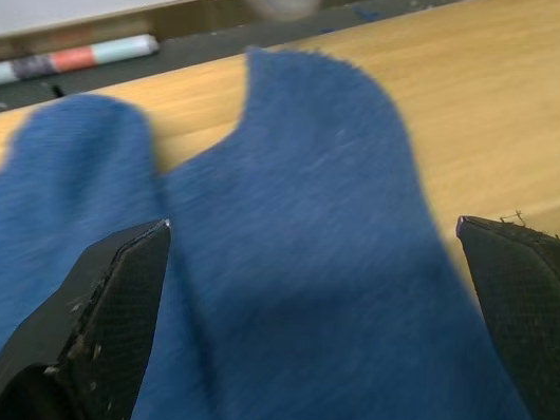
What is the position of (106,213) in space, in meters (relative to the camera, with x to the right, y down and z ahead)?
(-0.055, 0.001, 0.130)

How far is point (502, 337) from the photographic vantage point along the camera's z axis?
8.7cm

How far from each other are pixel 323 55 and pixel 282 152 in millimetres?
54

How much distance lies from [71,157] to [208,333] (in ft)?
0.238

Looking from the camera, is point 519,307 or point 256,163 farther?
point 256,163

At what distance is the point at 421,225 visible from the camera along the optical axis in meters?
0.134

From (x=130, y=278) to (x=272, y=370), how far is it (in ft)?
0.163

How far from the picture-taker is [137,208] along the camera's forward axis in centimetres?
13.1

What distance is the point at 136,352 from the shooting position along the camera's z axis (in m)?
0.078

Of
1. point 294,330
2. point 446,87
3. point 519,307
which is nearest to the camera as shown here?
point 519,307

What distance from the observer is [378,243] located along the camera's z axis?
0.127m

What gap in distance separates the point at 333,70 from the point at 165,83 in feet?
0.228

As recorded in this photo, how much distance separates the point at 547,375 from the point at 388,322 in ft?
0.148

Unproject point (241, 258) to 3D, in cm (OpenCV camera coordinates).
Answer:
(-1.1, 1.4, 12.3)

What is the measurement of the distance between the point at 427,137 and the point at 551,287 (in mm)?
87

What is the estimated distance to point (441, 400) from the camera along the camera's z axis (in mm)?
101

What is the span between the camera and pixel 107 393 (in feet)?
0.220

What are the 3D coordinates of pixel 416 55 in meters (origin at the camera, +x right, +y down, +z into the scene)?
(0.056, -0.064, 0.166)

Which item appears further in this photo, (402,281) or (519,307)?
(402,281)

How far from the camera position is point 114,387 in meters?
0.070

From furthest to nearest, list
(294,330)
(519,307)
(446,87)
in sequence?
(446,87) > (294,330) > (519,307)

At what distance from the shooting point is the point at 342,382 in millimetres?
106

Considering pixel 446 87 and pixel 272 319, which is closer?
pixel 272 319
